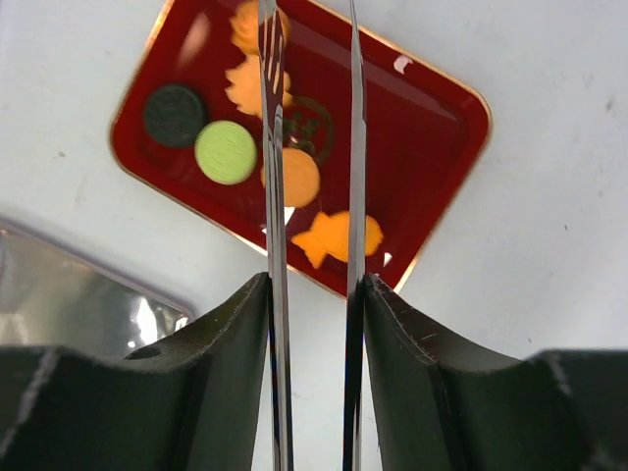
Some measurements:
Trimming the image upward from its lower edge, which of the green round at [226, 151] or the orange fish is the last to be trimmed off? the green round
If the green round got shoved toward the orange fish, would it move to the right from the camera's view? yes
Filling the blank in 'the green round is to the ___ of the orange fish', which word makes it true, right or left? left
